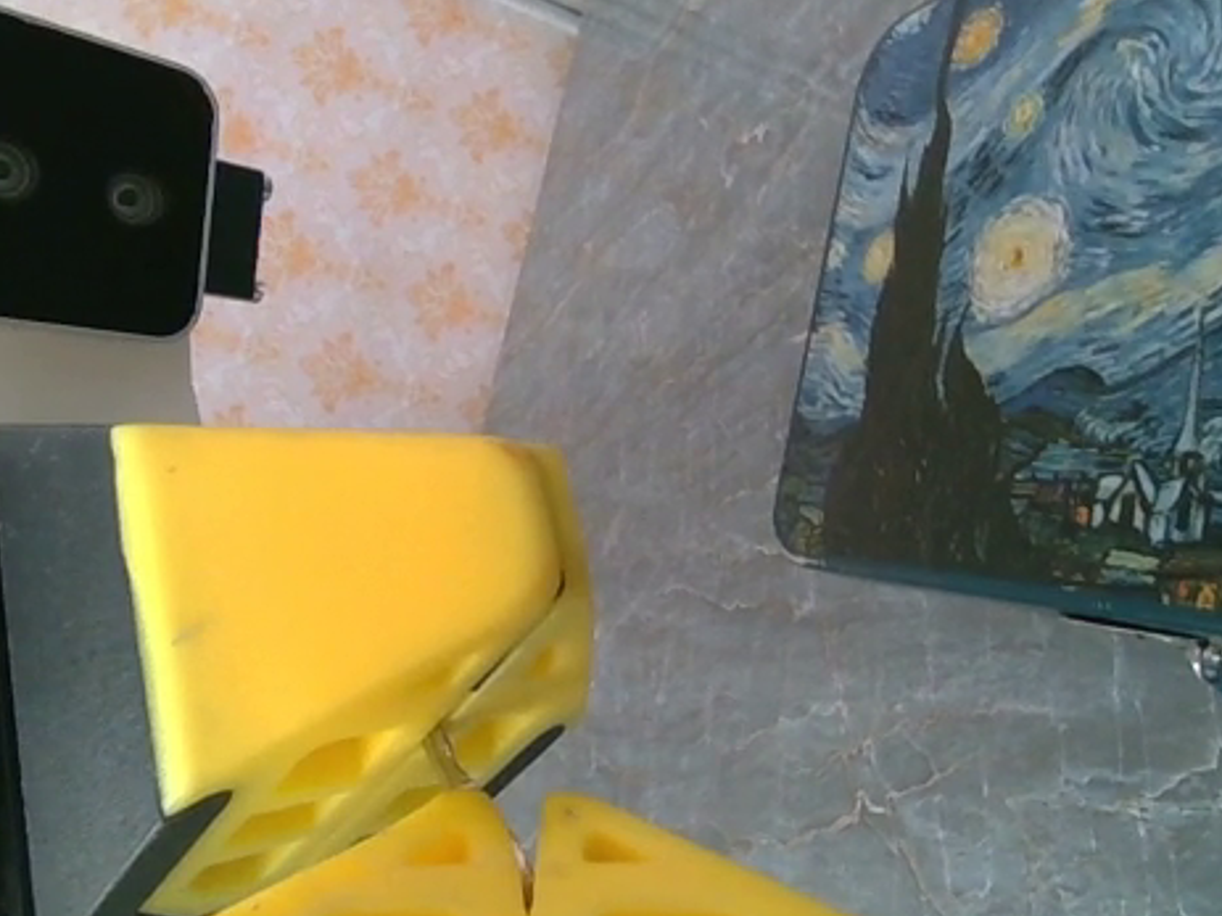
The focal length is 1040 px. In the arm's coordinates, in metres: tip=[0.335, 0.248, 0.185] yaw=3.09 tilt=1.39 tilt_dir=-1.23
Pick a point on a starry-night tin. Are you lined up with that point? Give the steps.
Starry-night tin: at (1104, 286)
Spot straight below the gripper: (540, 849)
Error right in the picture ≈ 0.024 m
Error up in the picture ≈ 0.095 m
Picture right, in the arm's axes = (cos(yaw), sin(yaw)) = (cos(3.09), sin(3.09)) = (-0.999, 0.052)
Picture up, in the arm's axes = (-sin(yaw), cos(yaw)) = (-0.052, -0.999)
Move = error right × picture right + error up × picture up = 0.024 × (-0.999, 0.052) + 0.095 × (-0.052, -0.999) = (-0.029, -0.094) m
Target = tip + move = (0.335, 0.248) + (-0.029, -0.094) = (0.306, 0.154) m
Distance to move = √((-0.029)² + (-0.094)²) = 0.098 m
Lined up (within 0.02 m)? 0.098 ≥ 0.02, so no
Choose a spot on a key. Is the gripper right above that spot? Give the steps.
Key: at (455, 756)
Spot straight below the gripper: (540, 849)
Error right in the picture ≈ -0.005 m
Error up in the picture ≈ 0.010 m
Picture right, in the arm's axes = (cos(yaw), sin(yaw)) = (cos(3.09), sin(3.09)) = (-0.999, 0.052)
Picture up, in the arm's axes = (-sin(yaw), cos(yaw)) = (-0.052, -0.999)
Move = error right × picture right + error up × picture up = -0.005 × (-0.999, 0.052) + 0.010 × (-0.052, -0.999) = (0.004, -0.010) m
Target = tip + move = (0.335, 0.248) + (0.004, -0.010) = (0.339, 0.238) m
Distance to move = √(0.004² + (-0.010)²) = 0.011 m
Lined up (within 0.02 m)? 0.011 < 0.02, so yes
